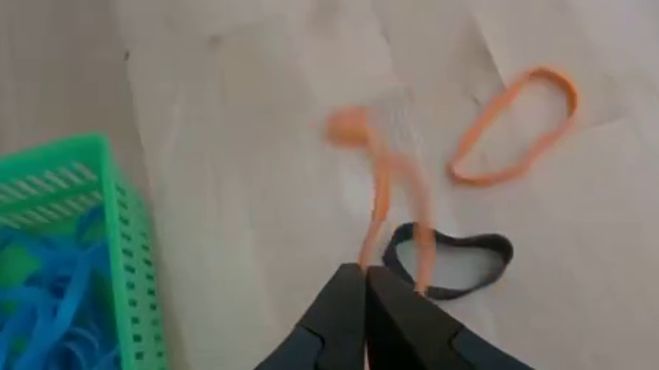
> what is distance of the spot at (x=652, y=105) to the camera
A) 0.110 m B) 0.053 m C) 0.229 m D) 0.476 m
C
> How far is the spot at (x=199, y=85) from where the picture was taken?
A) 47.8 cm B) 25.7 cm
B
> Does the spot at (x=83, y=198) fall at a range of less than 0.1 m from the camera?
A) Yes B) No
B
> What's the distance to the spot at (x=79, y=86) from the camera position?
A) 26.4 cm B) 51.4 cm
A
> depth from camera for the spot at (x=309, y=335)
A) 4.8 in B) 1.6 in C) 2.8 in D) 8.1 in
C
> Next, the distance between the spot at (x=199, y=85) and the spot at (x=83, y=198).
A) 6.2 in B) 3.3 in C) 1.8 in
B
